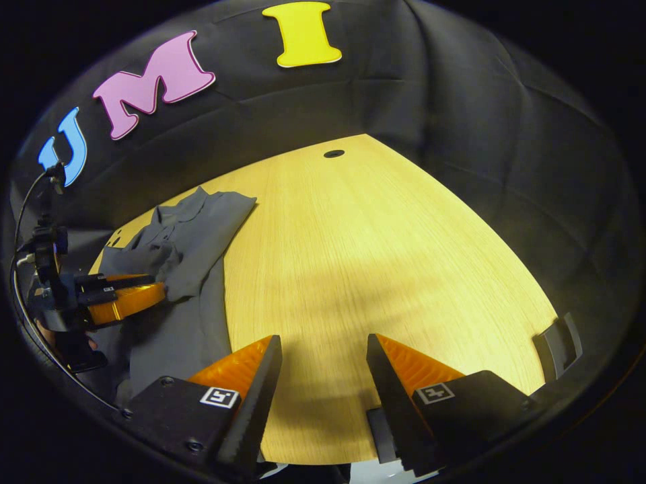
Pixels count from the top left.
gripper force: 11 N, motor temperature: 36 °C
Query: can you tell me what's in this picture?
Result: a grey collared garment lies on a light wooden table with gripper fingers in front, another gripper at the left, and colourful letters on a dark cloth backdrop.
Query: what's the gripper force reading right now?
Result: the gripper force is 11 N.
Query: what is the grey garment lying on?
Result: a wooden table
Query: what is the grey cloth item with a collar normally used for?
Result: wearing as clothing
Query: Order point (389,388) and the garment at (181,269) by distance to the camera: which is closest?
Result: point (389,388)
